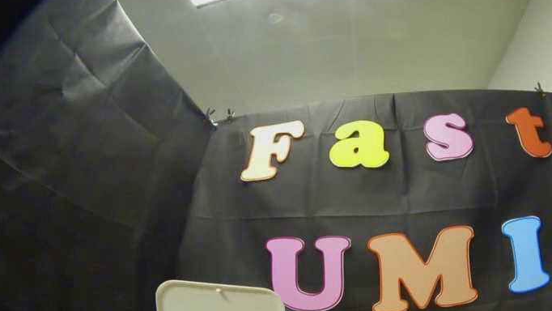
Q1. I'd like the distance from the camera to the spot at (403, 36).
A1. From where the picture was taken, the spot at (403, 36) is about 161.9 cm away.

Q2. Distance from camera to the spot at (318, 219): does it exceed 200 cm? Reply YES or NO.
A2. NO.

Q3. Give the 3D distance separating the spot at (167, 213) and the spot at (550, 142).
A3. The distance from the spot at (167, 213) to the spot at (550, 142) is 155.4 cm.

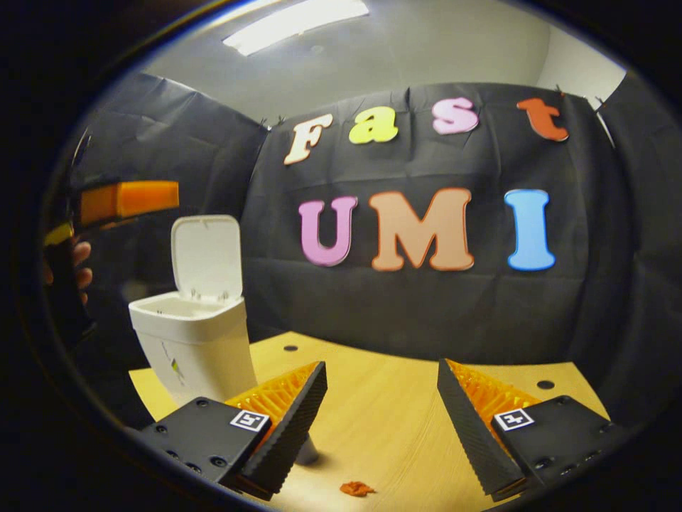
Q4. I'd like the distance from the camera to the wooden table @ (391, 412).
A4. From where the picture was taken, the wooden table @ (391, 412) is about 39.7 cm away.

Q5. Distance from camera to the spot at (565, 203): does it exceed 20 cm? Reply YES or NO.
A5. YES.

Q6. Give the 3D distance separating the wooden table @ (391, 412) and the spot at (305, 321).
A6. The distance from the wooden table @ (391, 412) to the spot at (305, 321) is 66.6 cm.

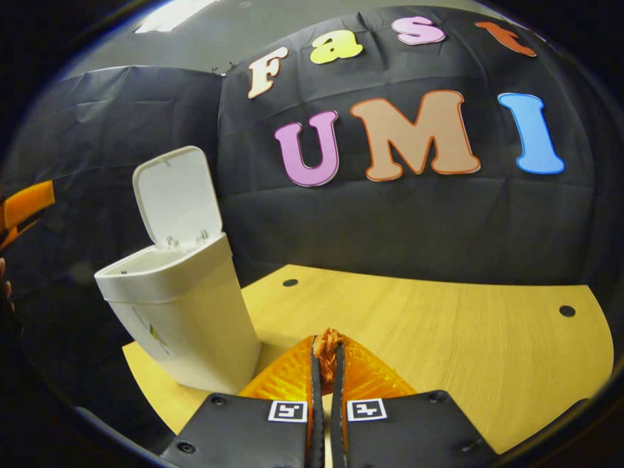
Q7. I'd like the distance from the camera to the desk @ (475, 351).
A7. From where the picture was taken, the desk @ (475, 351) is about 29.9 cm away.

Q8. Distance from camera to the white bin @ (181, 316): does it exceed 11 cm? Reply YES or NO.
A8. YES.

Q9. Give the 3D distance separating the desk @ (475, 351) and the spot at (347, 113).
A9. The distance from the desk @ (475, 351) to the spot at (347, 113) is 86.4 cm.

